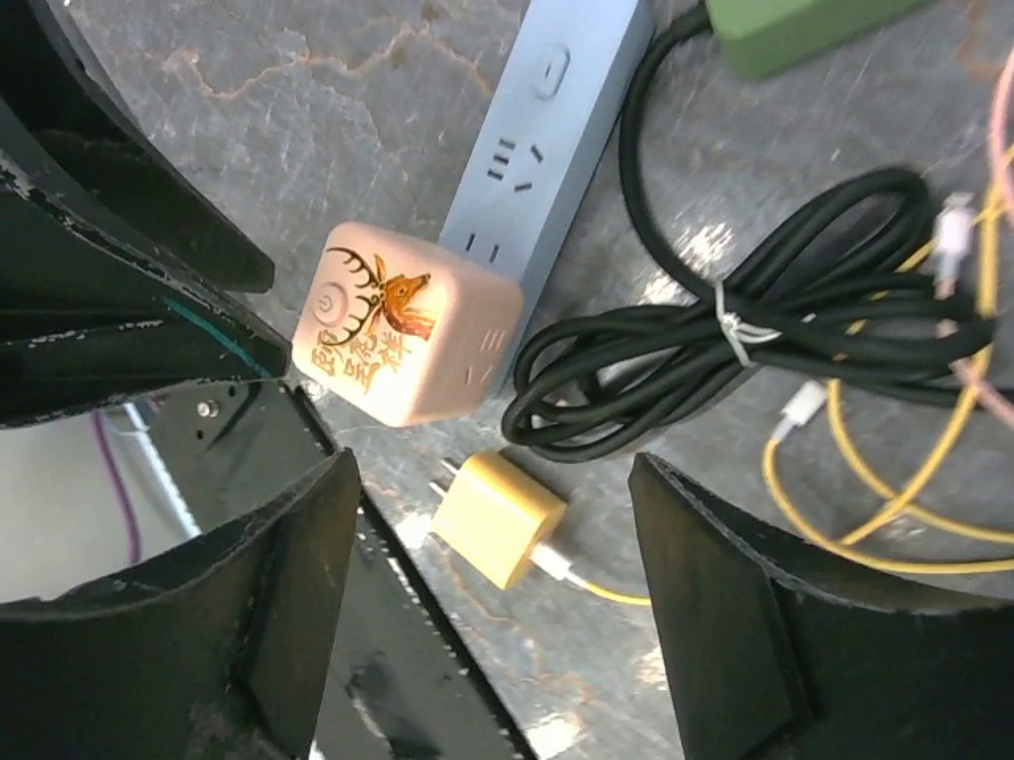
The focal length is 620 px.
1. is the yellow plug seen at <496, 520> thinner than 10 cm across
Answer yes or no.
yes
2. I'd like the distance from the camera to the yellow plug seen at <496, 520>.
25 cm
